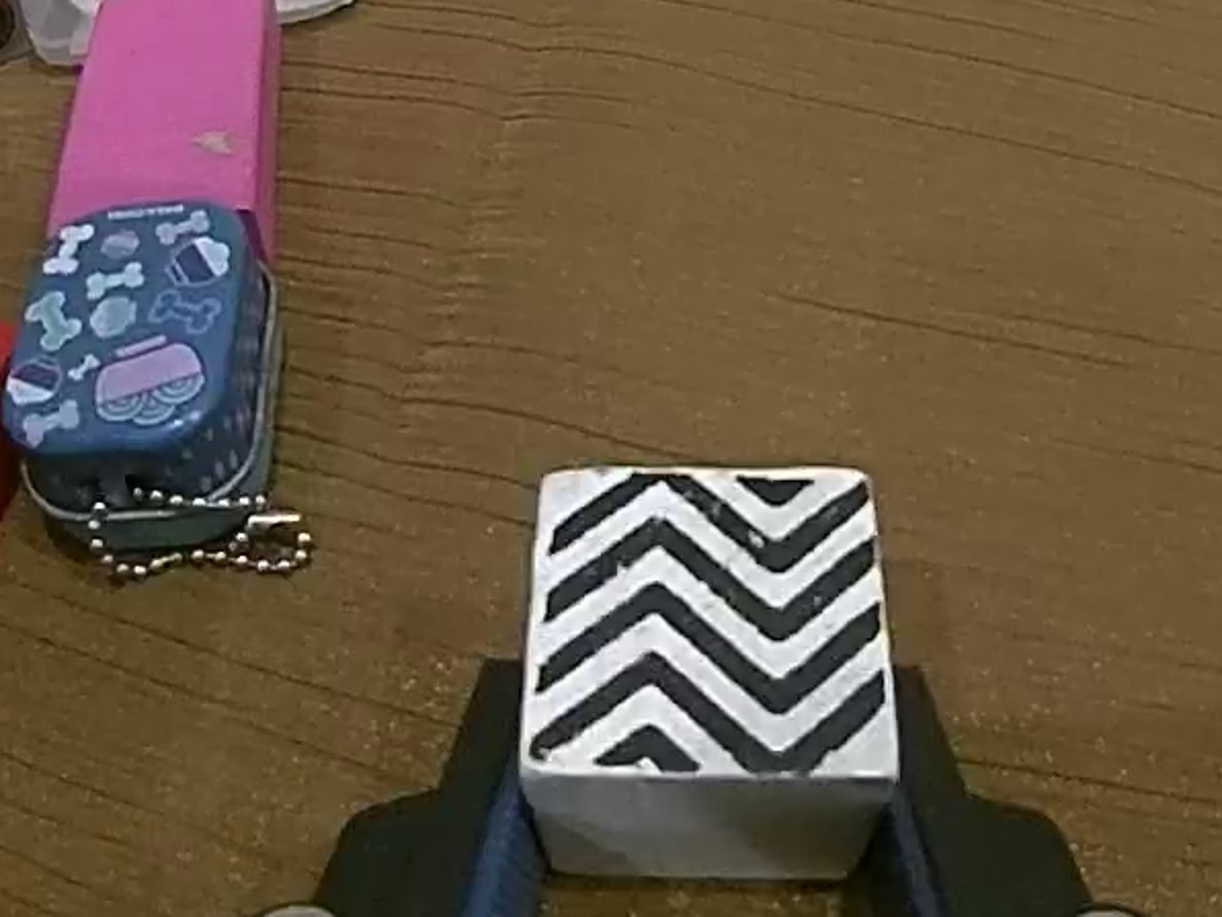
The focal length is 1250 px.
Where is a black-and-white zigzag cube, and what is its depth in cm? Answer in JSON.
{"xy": [712, 643], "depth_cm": 10.3}
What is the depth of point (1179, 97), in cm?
19.0
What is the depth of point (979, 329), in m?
0.16
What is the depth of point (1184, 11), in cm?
20.7
